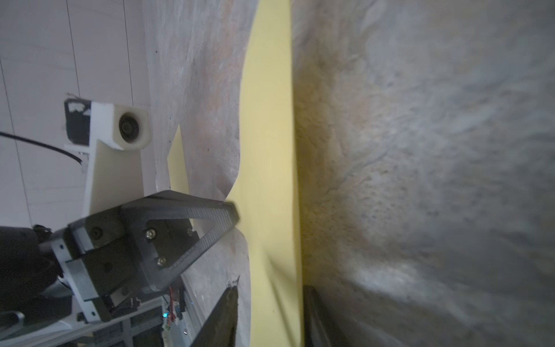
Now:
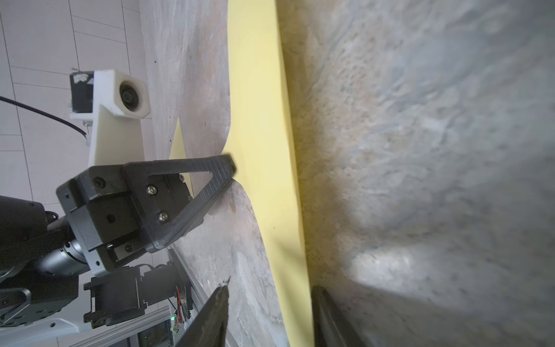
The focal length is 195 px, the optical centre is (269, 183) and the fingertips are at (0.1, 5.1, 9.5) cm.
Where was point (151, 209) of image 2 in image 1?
[149, 253]
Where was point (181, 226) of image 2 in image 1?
[179, 271]
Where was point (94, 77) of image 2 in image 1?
[92, 109]
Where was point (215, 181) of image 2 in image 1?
[216, 229]
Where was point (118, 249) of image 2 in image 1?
[114, 295]
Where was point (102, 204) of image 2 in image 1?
[98, 254]
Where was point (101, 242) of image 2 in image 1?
[96, 295]
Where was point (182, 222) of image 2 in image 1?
[180, 267]
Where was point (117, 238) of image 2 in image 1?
[113, 288]
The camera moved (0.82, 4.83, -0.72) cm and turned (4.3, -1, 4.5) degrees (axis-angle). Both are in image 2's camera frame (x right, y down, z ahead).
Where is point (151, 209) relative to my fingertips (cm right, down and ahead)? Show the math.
In image 1: (149, 253)
Lens distortion: small
Corrected for the turn = (149, 253) rotated by (-4.3, 1, -4.5) degrees = (156, 279)
Shift in y = 279 − 209 = 70 px
Pixels from centre = 279 − 183 = 96 px
Depth = (focal length × move down − pixels from centre × move ahead) ÷ shift = (195 × 4.83 − 96 × (-0.72)) ÷ 70 = (941.85 − (-69.12)) ÷ 70 = 1010.97 ÷ 70 = 14.4 cm
Right of the camera = (x − centre x) × depth ÷ focal length = (151 − 269) × 14.4 ÷ 195 = -8.7 cm
Down from the camera = (y − centre y) × depth ÷ focal length = (209 − 183) × 14.4 ÷ 195 = 1.9 cm
From the fingertips = (right, down, depth) − fingertips = (-8.7, 1.9, 14.4) − (0.1, 5.1, 9.5) = (-8.8, -3.2, 4.9) cm
Would closing now pinch that exact spot? no
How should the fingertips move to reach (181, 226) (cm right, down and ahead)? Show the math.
In image 1: (179, 271)
Lens distortion: small
Corrected for the turn = (179, 271) rotated by (-4.3, 1, -4.5) degrees = (188, 295)
Shift in y = 295 − 226 = 69 px
Pixels from centre = 295 − 183 = 112 px
Depth = (focal length × move down − pixels from centre × move ahead) ÷ shift = (195 × 4.83 − 112 × (-0.72)) ÷ 69 = (941.85 − (-80.64)) ÷ 69 = 1022.49 ÷ 69 = 14.8 cm
Right of the camera ≈ -6.6 cm
Down from the camera ≈ 3.0 cm
From the fingertips = (right, down, depth) − fingertips = (-6.6, 3.0, 14.8) − (0.1, 5.1, 9.5) = (-6.7, -2.1, 5.3) cm
Would closing now pinch that exact spot? no
